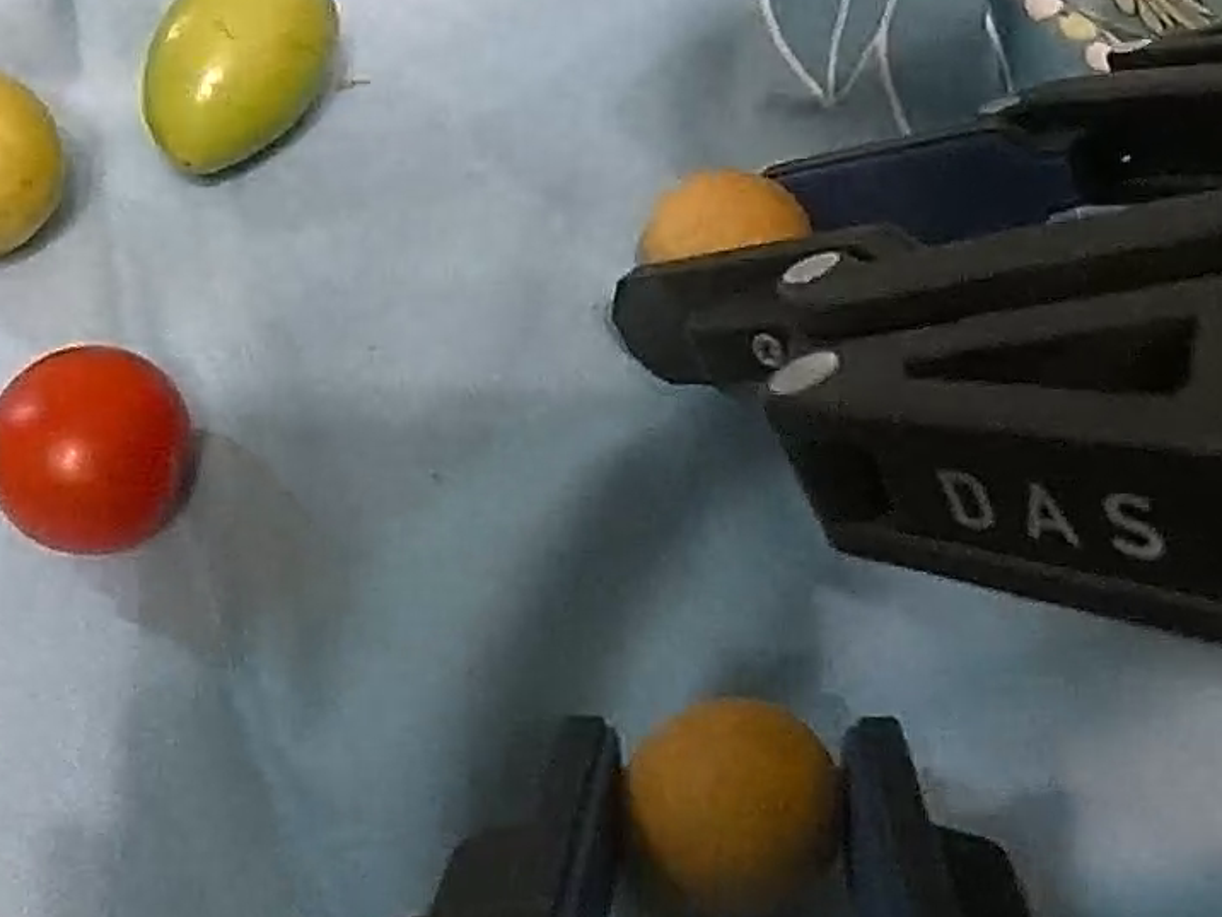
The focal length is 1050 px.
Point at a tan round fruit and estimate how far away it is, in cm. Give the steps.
Pixel: (734, 779)
Opposite edges: (663, 724), (807, 884)
Size in pixels = sqrt((807 - 663)^2 + (884 - 724)^2) = 215 px
True size: about 2.3 cm
Depth = focal length * true size / size in pixels = 1050 * 2.3 / 215 = 11.2 cm
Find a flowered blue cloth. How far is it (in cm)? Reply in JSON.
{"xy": [449, 478], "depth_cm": 14.5}
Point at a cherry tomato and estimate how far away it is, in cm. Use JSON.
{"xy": [89, 426], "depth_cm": 11.5}
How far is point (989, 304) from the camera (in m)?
0.095
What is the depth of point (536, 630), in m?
0.136
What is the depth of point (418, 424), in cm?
14.9
